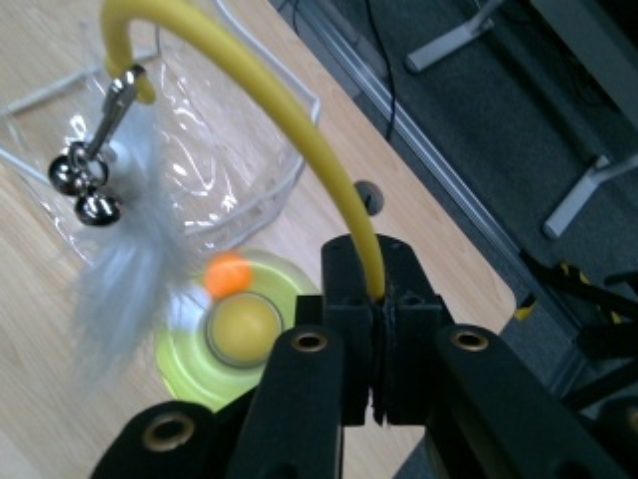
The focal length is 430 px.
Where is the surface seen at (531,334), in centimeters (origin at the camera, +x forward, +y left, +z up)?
(135.7, -67.6, -30.1)

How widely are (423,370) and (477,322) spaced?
517 mm

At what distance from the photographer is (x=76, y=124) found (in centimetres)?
45.5

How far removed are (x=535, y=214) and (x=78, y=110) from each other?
4.775ft

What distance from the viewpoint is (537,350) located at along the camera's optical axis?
134.7cm

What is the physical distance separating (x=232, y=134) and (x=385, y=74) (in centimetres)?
108.9

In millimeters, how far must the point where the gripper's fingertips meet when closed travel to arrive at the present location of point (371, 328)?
31

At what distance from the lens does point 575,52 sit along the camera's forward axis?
144.2 cm

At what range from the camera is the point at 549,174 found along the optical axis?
157.5 centimetres

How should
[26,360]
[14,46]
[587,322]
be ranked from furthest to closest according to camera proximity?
[587,322]
[14,46]
[26,360]

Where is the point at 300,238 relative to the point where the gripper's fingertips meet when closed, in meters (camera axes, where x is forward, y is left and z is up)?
(0.394, 0.033, 0.010)

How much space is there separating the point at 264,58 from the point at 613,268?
155.7cm

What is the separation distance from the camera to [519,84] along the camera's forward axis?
5.438 feet

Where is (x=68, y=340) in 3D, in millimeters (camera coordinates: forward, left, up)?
(402, 231, -93)

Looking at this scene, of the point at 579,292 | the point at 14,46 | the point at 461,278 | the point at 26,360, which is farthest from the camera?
the point at 579,292

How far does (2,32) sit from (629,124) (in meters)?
2.159

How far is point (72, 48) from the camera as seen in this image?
0.476 meters

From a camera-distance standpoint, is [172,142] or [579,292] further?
[579,292]

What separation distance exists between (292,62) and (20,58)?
0.302 meters

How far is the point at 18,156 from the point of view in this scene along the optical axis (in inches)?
16.87

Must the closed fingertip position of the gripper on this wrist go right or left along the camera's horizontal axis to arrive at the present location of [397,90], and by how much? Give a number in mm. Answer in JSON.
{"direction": "right", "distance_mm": 255}

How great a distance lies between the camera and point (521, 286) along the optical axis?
4.635ft

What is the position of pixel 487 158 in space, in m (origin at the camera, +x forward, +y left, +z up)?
(1.500, -0.590, 0.283)

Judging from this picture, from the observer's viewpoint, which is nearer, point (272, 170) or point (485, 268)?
point (272, 170)

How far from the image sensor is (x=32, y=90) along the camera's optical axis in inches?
17.72

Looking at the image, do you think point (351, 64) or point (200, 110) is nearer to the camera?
point (200, 110)

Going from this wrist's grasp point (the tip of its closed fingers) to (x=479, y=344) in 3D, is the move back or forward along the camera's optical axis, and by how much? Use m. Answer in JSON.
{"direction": "back", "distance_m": 0.040}
